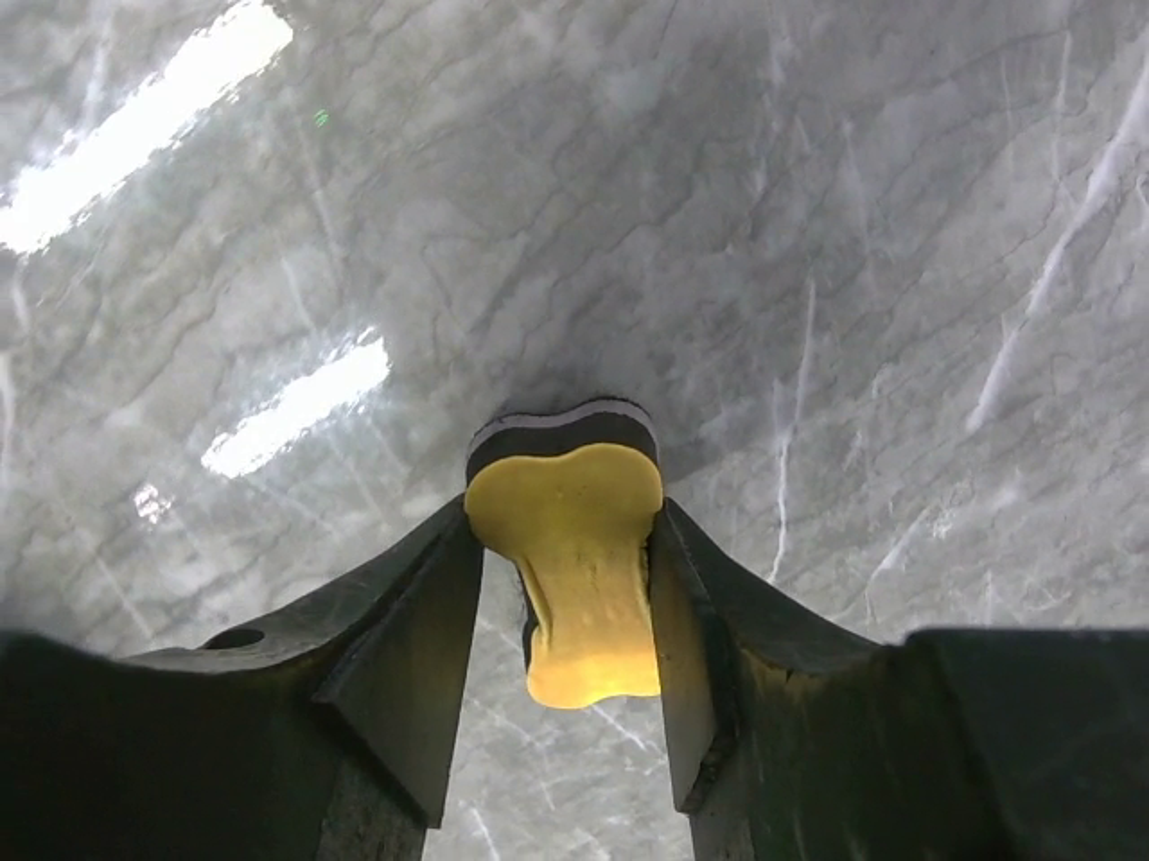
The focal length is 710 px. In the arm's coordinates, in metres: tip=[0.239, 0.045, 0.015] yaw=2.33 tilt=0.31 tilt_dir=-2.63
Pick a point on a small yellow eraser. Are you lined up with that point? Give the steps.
Small yellow eraser: pixel (571, 539)
Going straight down, the gripper lands at: (563, 514)
Offset right in the picture ≈ 0.001 m
Offset up in the picture ≈ 0.005 m (measured parallel to the ground, though from here the point appears below the landing spot)
Picture right, in the arm's axes = (cos(yaw), sin(yaw)) = (cos(2.33), sin(2.33)) = (-0.688, 0.725)
Picture up, in the arm's axes = (-sin(yaw), cos(yaw)) = (-0.725, -0.688)
Move = offset right * picture right + offset up * picture up = 0.001 * (-0.688, 0.725) + 0.005 * (-0.725, -0.688) = (-0.004, -0.003) m
Goal = tip + move = (0.239, 0.045) + (-0.004, -0.003) = (0.235, 0.042) m
Length of the move = sqrt((-0.004)^2 + (-0.003)^2) = 0.005 m
Lined up (within 0.02 m)? 0.005 < 0.02, so yes
